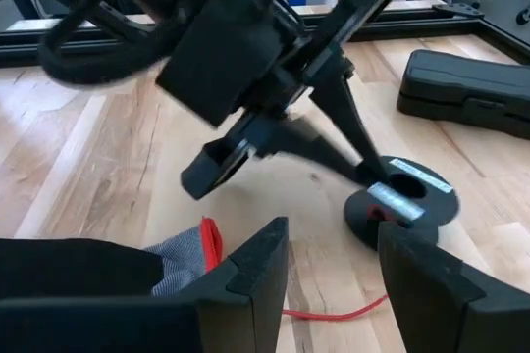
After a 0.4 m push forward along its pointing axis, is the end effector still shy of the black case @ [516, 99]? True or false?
False.
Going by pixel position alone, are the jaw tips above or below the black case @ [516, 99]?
Below.
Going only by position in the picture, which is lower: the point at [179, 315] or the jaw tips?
The point at [179, 315].
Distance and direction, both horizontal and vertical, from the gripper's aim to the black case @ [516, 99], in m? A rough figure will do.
0.18 to the right, 0.02 up
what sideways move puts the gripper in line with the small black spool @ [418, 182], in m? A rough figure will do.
0.06 to the right
